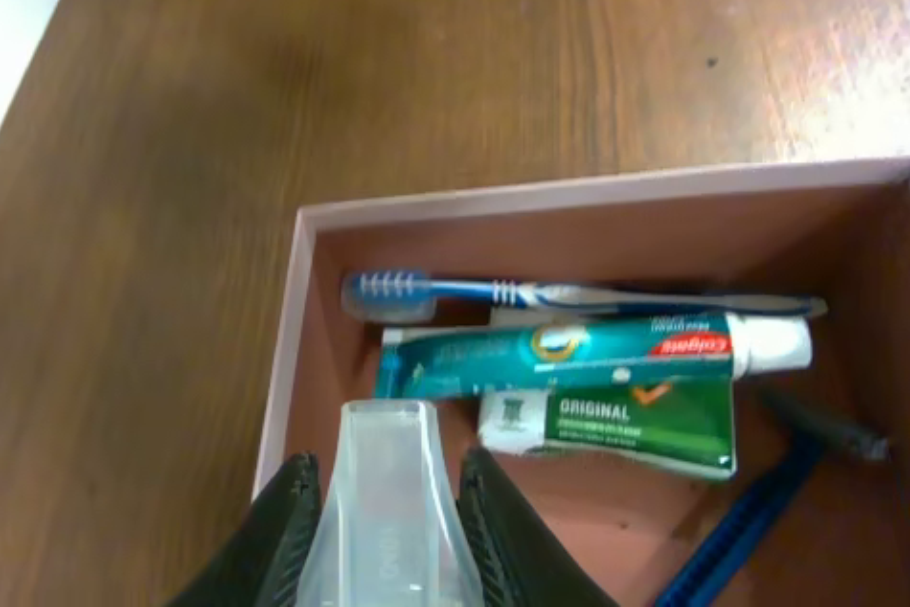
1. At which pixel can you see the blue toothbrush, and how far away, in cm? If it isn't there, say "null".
x=550, y=292, 24.8 cm
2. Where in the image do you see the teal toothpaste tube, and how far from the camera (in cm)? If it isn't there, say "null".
x=587, y=353, 21.3 cm
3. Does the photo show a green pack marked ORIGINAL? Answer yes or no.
Yes
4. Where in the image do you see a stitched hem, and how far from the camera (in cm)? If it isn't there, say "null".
null
